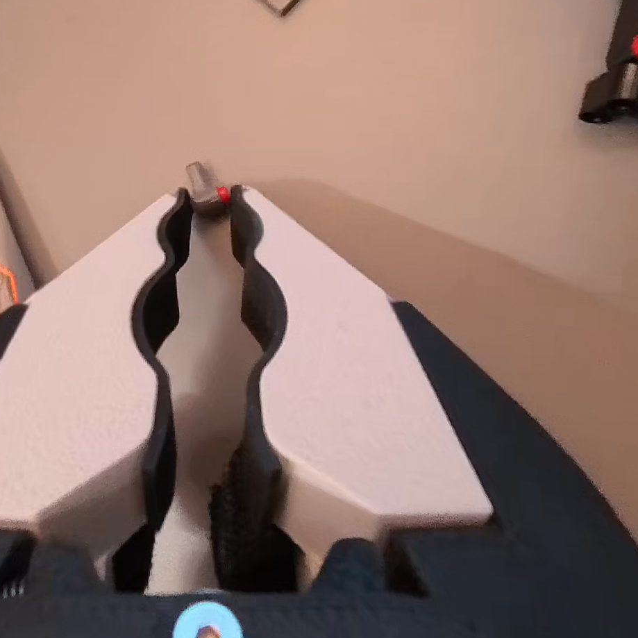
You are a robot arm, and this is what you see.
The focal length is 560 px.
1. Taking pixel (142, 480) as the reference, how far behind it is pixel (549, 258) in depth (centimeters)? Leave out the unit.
7.2
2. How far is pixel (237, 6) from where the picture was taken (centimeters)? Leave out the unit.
15.1
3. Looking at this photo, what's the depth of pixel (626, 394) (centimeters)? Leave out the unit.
13.9
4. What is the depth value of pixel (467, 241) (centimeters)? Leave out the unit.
14.3
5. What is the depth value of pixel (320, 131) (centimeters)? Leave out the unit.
14.8
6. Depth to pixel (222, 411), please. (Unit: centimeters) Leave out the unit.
14.8
